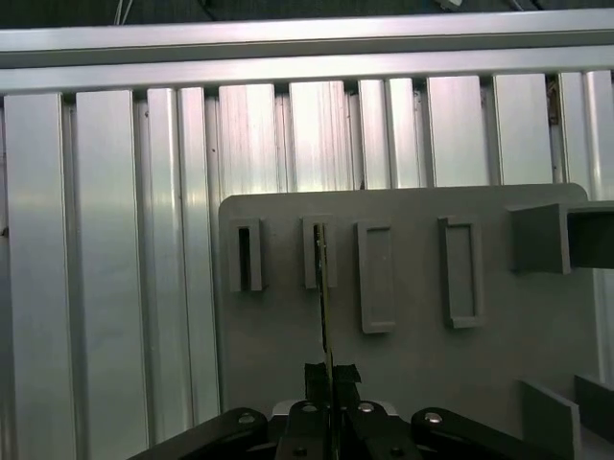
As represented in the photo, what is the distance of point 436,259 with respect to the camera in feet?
0.678

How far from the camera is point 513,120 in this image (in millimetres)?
220

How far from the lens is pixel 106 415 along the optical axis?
0.675 ft

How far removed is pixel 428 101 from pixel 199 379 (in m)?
0.204

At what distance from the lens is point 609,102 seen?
0.730 ft

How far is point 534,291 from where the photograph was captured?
8.24 inches

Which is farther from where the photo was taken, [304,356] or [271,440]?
[304,356]

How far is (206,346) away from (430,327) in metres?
0.123

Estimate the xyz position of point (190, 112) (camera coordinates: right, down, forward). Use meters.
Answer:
(-0.065, -0.070, 0.214)

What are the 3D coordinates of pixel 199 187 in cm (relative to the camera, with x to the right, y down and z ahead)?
(-5.9, -2.7, 21.2)

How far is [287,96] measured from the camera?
22.2 cm

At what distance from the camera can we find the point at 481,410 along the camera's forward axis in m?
0.206

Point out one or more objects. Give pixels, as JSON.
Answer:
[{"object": "ram", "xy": [325, 288]}]

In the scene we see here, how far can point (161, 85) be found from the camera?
21.5 centimetres

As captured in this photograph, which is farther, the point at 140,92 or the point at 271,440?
the point at 140,92

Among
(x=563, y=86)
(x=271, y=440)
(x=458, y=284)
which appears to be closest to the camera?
(x=271, y=440)

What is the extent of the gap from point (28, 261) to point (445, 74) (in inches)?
10.19

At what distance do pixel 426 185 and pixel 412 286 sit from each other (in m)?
0.058
